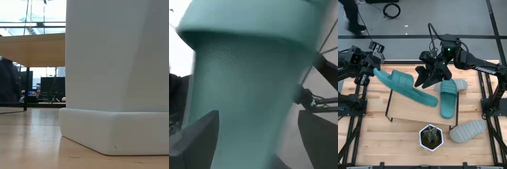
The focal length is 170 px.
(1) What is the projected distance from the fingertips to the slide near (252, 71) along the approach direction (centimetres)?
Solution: Only counting the approach direction, the slide near (252, 71) is forward of the fingertip plane by 4.2 cm.
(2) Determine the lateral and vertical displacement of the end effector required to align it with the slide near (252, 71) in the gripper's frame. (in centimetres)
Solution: Relative to where the gripper currently aims, the slide near (252, 71) lies 0.5 cm to the left and 1.9 cm up.
